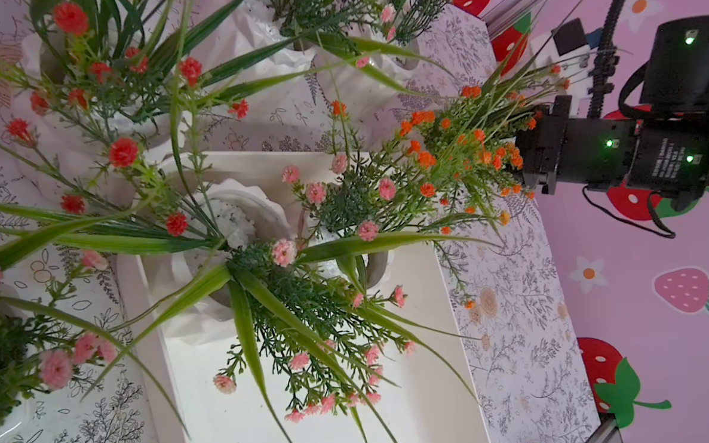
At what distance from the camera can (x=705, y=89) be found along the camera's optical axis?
1.030ft

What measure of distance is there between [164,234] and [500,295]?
48.5 centimetres

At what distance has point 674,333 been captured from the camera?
644 mm

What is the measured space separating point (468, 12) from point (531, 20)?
11.3cm

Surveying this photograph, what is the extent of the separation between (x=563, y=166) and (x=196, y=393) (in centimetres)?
34.2

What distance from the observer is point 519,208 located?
2.191 ft

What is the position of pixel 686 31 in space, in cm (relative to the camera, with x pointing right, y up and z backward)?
(23.3, 12.3, -31.5)

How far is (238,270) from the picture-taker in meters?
0.190

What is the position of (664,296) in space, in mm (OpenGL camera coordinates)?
(485, -114, -654)

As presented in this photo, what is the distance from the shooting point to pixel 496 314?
53.4 cm

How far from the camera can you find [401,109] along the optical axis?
52.6cm

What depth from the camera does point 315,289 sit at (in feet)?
0.625

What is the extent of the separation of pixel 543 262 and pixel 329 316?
577 mm

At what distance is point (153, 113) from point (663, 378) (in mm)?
799

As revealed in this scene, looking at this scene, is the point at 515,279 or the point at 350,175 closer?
the point at 350,175

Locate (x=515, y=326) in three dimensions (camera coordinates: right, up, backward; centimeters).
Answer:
(22.0, -13.9, -55.7)

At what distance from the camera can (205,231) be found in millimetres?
230

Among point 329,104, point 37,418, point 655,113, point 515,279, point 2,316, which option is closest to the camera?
point 2,316

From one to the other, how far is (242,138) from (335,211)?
0.162 meters

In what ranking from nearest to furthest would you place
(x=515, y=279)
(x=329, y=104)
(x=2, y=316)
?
(x=2, y=316) → (x=329, y=104) → (x=515, y=279)

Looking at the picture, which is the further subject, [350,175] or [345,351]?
[350,175]

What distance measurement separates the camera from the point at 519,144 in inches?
14.67

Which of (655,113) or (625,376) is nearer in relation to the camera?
(655,113)
